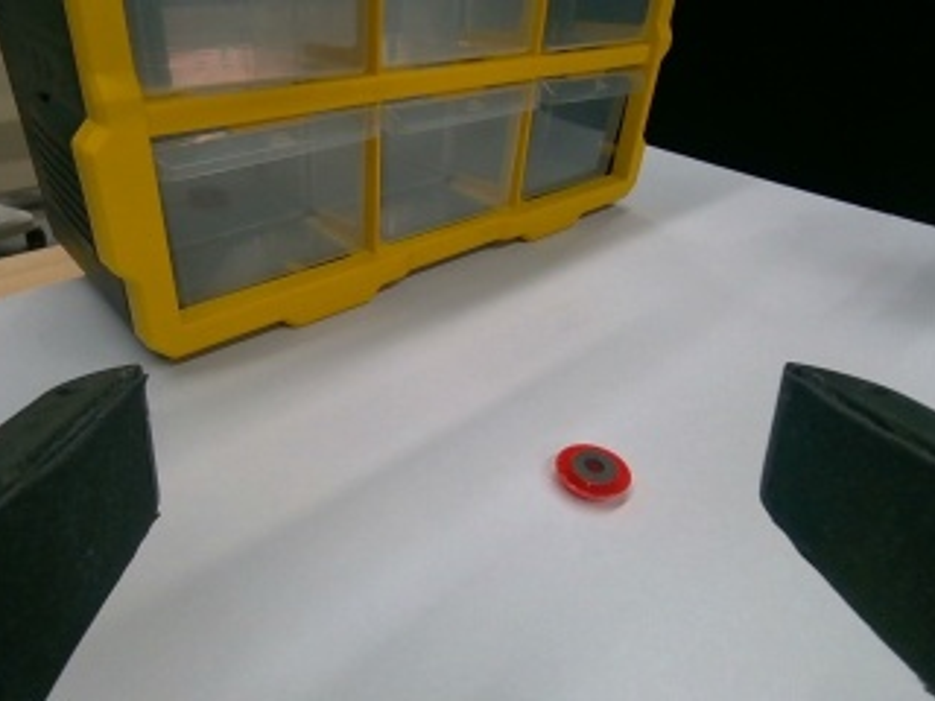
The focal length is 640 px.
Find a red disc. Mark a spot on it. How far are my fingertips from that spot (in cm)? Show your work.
Where the fingertips would meet: pixel (446, 392), depth ≈ 11.4 cm
Red disc: pixel (591, 471), depth ≈ 25.1 cm
Forward = object depth − fingertip depth = 25.1 − 11.4 = 13.7 cm
Right of the fingertips ≈ 6.9 cm
Down from the fingertips ≈ 4.0 cm
Distance = √(forward² + right² + down²) = √(13.7² + 6.9² + 4.0²) = 15.9 cm
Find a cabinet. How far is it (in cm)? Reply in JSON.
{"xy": [357, 162], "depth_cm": 33.0}
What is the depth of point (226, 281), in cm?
31.3
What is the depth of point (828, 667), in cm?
19.5
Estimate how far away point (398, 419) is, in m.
0.282
